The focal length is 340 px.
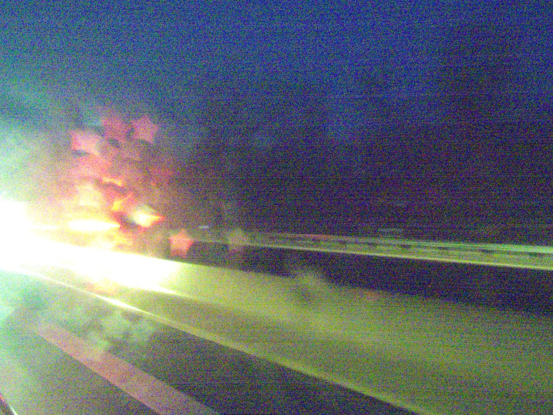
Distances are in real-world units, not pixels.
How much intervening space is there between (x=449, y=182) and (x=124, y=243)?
25605 millimetres

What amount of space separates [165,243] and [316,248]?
3.94 m

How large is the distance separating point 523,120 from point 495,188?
600cm

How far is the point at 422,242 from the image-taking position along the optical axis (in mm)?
20445

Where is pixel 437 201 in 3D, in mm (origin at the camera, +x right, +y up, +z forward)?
(12146, 456, 27166)

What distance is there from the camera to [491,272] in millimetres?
3846

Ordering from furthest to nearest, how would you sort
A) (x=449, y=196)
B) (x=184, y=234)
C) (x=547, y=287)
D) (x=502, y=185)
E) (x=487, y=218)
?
(x=184, y=234) > (x=487, y=218) > (x=449, y=196) > (x=502, y=185) > (x=547, y=287)

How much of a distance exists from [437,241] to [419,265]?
17212 millimetres

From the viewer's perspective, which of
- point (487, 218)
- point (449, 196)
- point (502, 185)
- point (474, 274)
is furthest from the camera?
point (487, 218)

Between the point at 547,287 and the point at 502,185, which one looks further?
the point at 502,185

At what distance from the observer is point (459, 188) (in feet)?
86.2

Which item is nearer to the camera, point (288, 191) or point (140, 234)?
point (140, 234)

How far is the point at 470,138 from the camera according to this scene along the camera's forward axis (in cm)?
2533

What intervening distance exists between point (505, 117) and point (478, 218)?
9740mm

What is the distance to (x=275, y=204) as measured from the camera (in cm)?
3628

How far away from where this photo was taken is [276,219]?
120 feet

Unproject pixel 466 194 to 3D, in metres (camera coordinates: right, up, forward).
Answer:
(13.68, 0.91, 26.18)

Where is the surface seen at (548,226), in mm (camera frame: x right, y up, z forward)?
(26163, -1745, 35520)

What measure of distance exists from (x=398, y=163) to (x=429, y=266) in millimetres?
39430

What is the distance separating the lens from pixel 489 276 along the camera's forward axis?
376 cm

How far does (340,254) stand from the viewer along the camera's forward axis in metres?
5.16

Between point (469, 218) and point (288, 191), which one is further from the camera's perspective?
point (288, 191)

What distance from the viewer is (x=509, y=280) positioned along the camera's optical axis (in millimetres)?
3381
